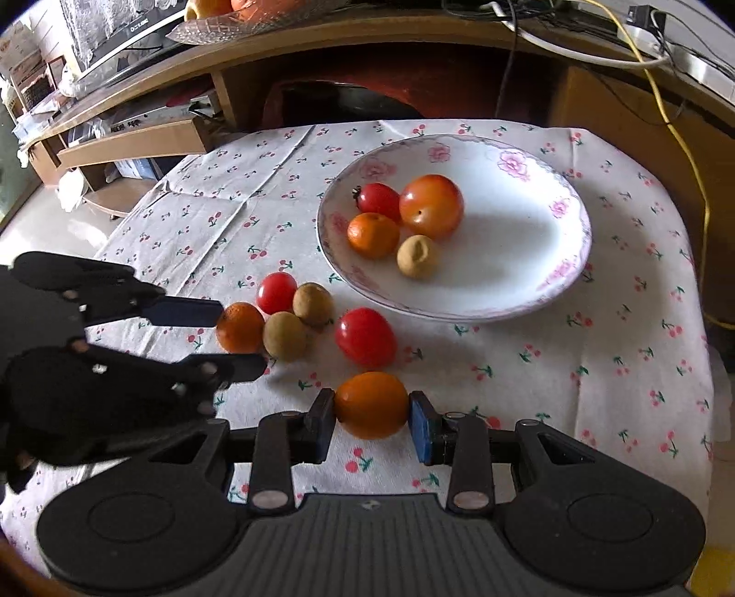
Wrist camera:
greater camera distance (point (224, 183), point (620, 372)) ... point (224, 183)
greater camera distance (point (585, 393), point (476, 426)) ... point (585, 393)
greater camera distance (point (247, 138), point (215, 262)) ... point (247, 138)
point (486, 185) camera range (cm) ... 24.2
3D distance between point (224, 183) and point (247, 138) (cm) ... 9.4
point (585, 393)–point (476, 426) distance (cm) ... 11.4
